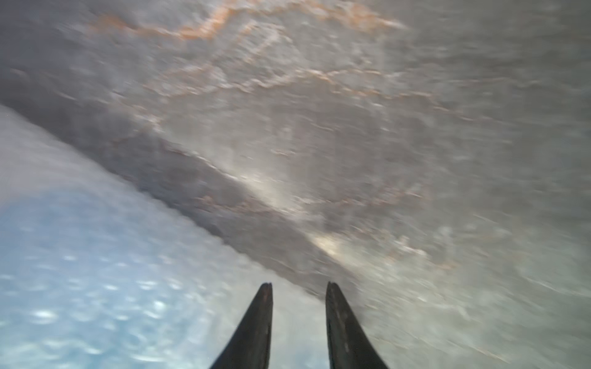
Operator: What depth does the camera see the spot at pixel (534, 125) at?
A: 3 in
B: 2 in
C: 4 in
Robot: C
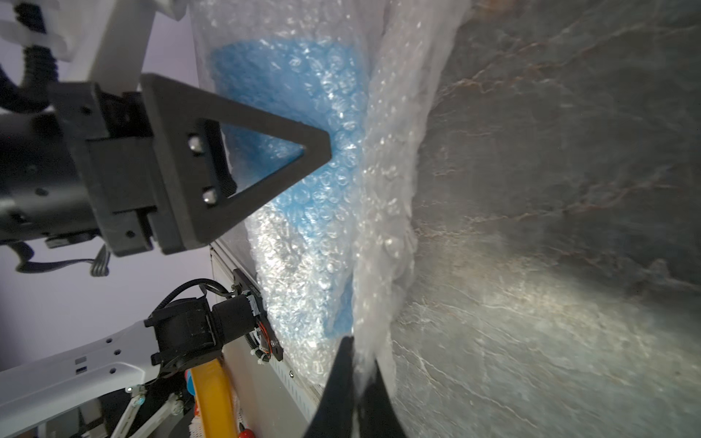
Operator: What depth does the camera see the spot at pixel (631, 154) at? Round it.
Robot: 4 in
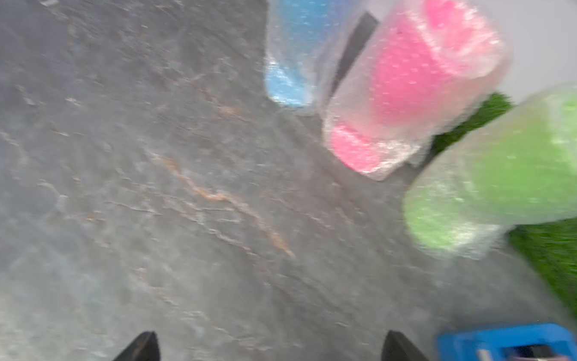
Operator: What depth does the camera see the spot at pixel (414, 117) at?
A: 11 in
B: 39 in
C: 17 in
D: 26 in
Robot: A
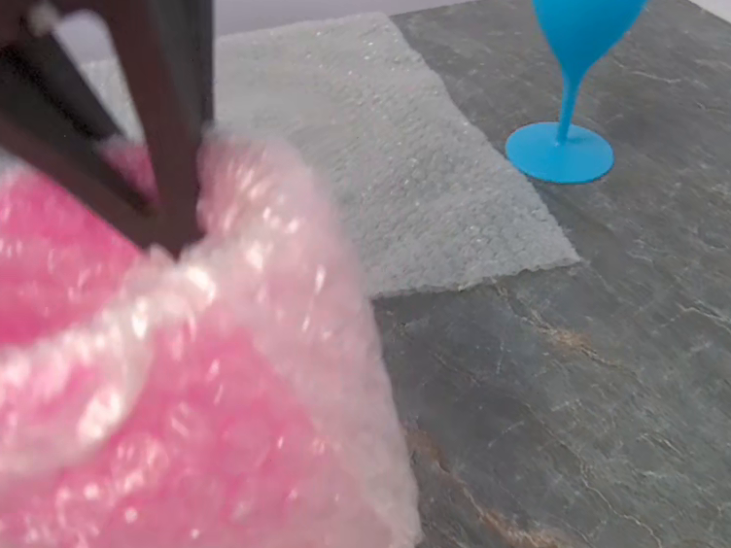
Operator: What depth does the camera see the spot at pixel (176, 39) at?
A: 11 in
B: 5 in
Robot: B
